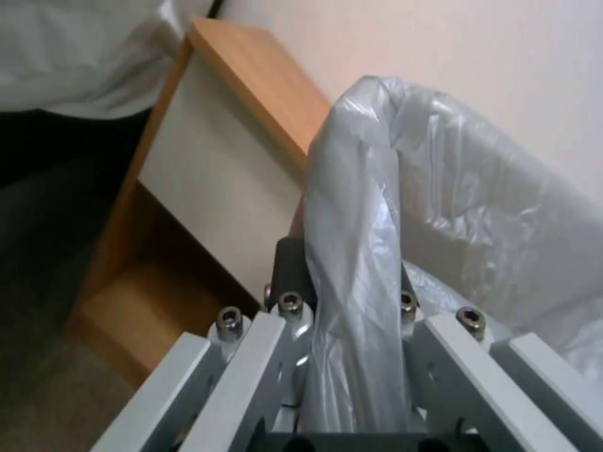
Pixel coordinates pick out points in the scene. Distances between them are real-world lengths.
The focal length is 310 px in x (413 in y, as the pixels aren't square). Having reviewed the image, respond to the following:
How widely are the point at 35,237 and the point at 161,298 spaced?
216 mm

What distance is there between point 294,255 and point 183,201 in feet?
0.953

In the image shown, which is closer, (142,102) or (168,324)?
(142,102)

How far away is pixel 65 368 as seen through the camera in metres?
0.464

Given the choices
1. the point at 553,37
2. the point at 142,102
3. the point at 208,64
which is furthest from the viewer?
the point at 553,37

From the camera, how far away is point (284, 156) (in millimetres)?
332

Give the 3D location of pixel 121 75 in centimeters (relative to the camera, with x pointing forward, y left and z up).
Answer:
(36.6, 21.7, 13.6)

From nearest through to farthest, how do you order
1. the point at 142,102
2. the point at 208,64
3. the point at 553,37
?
the point at 208,64, the point at 142,102, the point at 553,37

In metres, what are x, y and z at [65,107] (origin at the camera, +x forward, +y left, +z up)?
(0.320, 0.249, 0.093)

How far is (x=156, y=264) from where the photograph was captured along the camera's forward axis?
60.7cm

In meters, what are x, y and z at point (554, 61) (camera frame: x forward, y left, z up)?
(0.544, -0.447, 0.220)

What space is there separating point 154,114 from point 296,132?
6.45 inches

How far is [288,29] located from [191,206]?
1.214 feet

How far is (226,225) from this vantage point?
14.65 inches

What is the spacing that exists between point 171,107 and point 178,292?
34.7 centimetres

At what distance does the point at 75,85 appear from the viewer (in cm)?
31.0

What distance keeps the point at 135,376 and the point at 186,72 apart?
38.5 centimetres

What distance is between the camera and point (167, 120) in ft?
1.136

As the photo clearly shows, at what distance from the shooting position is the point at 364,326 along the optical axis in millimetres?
92

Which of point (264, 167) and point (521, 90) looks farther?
point (521, 90)

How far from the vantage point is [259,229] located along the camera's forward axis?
366mm

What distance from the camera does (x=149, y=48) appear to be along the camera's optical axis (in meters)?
0.387

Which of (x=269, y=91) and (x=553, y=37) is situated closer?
(x=269, y=91)
